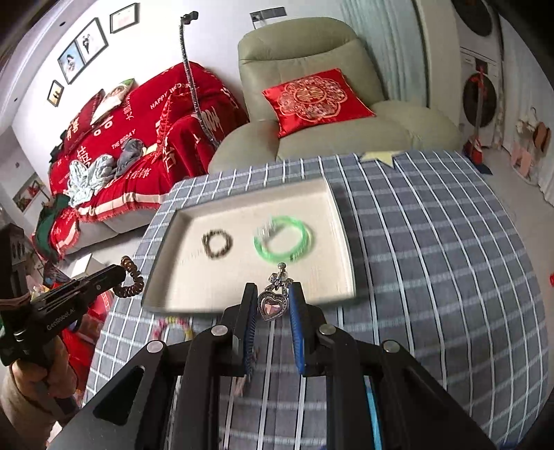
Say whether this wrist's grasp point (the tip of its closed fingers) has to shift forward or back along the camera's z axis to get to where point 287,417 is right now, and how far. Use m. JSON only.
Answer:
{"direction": "forward", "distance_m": 0.030}

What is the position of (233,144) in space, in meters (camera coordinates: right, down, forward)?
(-0.144, -0.347, 0.744)

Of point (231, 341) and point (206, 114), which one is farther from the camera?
point (206, 114)

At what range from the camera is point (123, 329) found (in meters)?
0.283

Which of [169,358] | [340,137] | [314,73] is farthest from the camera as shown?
[314,73]

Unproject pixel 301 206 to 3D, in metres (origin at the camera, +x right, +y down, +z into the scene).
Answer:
(0.050, -0.050, 0.346)

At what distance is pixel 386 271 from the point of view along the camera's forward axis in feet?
0.770

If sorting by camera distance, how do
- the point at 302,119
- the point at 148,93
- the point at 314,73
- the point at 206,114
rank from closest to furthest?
the point at 302,119
the point at 314,73
the point at 206,114
the point at 148,93

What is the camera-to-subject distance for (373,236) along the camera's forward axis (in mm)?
273

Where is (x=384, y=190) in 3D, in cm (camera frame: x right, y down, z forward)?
(19.3, -7.9, 32.2)

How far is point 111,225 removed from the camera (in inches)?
47.15

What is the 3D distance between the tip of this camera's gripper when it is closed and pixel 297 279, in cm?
13.8

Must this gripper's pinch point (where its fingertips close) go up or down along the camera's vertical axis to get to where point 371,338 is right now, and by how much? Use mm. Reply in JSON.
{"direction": "down", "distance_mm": 73}

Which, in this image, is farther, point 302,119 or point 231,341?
point 302,119

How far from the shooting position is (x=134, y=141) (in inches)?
48.48

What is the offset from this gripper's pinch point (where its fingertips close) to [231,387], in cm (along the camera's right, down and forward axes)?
(-4.6, 13.5, 6.5)

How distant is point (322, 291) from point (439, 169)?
1.156 ft

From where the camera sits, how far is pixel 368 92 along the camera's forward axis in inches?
34.21

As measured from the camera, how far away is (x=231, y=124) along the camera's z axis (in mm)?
1236

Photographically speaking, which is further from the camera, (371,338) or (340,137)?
(340,137)

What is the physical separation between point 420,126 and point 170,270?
880 mm

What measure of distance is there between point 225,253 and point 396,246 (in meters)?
0.248

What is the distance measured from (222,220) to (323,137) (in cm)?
51.0

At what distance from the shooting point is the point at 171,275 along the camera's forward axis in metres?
0.326

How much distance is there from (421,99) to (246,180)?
103.8 centimetres

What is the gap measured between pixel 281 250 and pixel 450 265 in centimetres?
24.1

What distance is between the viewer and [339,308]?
0.225 m
